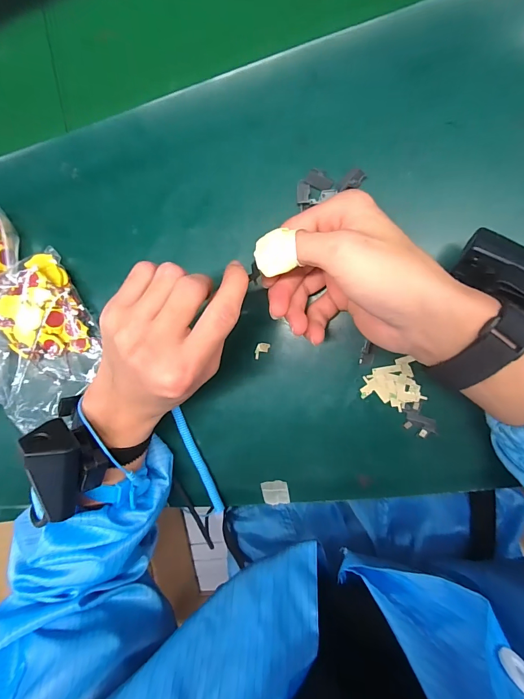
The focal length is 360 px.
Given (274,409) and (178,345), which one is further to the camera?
(274,409)

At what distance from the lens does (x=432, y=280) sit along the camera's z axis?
0.631 ft

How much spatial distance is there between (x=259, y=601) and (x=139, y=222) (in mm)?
325

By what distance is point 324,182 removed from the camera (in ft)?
0.907

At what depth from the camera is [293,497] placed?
31.2 centimetres

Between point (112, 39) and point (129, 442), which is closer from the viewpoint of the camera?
point (129, 442)

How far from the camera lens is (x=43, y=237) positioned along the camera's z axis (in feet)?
1.129

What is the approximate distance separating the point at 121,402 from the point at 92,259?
0.546 ft

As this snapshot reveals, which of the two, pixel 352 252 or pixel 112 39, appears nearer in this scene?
pixel 352 252

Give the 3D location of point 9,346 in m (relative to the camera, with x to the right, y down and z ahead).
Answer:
(-0.232, -0.002, 0.329)

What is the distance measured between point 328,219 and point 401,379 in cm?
13.6

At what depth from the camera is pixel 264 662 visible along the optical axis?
0.787 feet

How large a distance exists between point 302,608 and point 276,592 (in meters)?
0.021

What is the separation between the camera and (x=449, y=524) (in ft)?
1.210

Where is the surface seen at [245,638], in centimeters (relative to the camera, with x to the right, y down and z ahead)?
(-1.1, 20.3, 25.1)

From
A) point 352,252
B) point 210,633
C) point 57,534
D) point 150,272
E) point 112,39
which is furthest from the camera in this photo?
point 112,39

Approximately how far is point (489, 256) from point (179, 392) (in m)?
0.199

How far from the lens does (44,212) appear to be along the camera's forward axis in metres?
0.336

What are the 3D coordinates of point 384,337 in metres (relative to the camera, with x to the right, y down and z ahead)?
(0.078, -0.007, 0.228)

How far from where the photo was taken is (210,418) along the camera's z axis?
32.3 cm

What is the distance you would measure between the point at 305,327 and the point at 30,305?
0.245 metres

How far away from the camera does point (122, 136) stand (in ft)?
1.019

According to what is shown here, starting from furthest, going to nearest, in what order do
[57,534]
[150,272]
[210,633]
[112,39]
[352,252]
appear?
[112,39] → [57,534] → [210,633] → [150,272] → [352,252]
